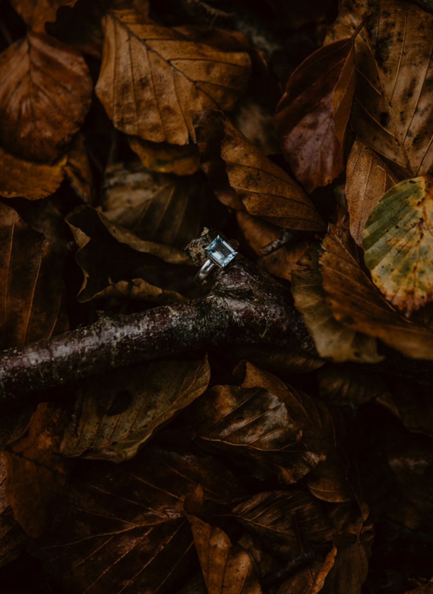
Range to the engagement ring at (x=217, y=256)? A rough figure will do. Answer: ~22cm
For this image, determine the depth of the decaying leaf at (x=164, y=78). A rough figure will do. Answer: ~24cm
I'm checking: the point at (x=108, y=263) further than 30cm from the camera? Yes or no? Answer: no
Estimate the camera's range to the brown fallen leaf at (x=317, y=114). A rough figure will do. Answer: ~23cm
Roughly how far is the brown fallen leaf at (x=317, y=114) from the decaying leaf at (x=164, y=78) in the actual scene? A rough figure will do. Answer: ~6cm
